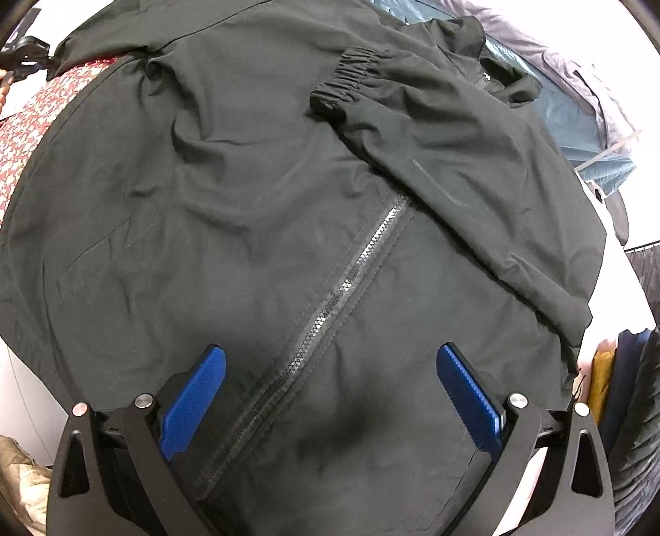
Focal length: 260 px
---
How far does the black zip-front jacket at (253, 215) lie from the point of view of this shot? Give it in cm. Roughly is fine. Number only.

20

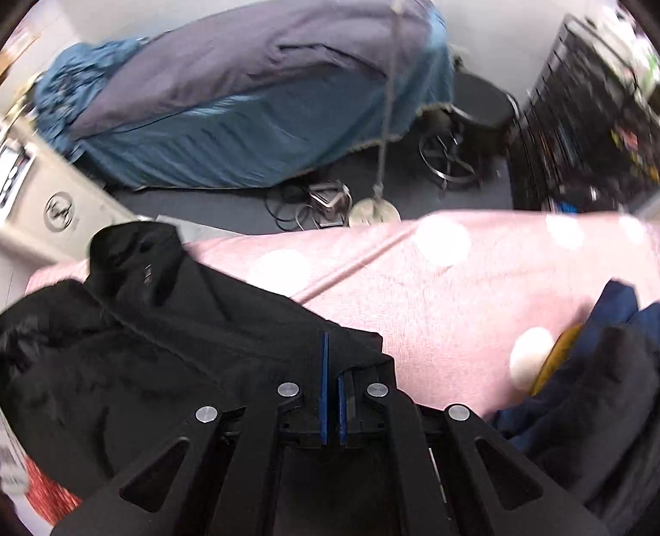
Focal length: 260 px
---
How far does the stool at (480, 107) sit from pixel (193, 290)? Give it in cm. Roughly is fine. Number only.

100

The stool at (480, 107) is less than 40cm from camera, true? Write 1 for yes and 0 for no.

0

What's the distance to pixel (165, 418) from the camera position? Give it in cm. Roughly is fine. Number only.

18

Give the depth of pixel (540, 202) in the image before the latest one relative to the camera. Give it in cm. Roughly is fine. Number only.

21

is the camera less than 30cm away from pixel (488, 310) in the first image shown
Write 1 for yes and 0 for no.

1

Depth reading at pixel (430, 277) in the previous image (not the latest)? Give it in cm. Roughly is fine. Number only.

20

